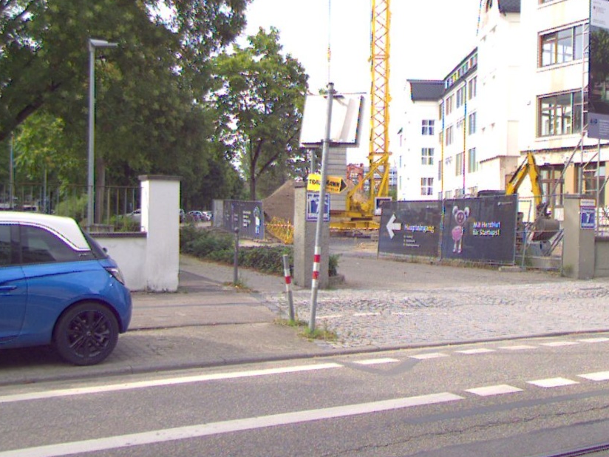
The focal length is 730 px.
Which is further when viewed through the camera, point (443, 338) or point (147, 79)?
point (147, 79)

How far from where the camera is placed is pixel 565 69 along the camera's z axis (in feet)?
141

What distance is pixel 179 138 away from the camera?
2278cm

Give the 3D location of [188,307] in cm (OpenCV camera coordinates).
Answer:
(-168, 110, 1060)

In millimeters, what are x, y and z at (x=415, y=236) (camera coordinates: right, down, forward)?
(3600, 244, 23535)

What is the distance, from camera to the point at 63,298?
728cm

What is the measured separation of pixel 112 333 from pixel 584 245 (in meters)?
12.8

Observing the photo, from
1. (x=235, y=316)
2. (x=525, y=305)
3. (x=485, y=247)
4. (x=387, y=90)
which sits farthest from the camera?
(x=387, y=90)

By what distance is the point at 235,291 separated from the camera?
40.4ft

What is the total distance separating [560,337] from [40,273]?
20.5ft

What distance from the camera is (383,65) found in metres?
42.8

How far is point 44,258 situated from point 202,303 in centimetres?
398

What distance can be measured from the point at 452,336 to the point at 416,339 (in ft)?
1.75

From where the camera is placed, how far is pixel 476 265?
19421mm

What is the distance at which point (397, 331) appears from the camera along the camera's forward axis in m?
9.47

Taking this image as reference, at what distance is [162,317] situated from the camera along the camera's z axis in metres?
9.65

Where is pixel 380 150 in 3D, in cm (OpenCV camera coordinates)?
(447, -436, 4223)

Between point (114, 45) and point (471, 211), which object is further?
point (471, 211)

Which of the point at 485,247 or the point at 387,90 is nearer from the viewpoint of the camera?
the point at 485,247

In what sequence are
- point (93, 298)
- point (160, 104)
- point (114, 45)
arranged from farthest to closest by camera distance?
point (160, 104)
point (114, 45)
point (93, 298)

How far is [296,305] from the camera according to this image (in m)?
11.1

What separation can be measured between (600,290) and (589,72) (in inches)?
253

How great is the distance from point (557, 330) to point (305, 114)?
4.57m
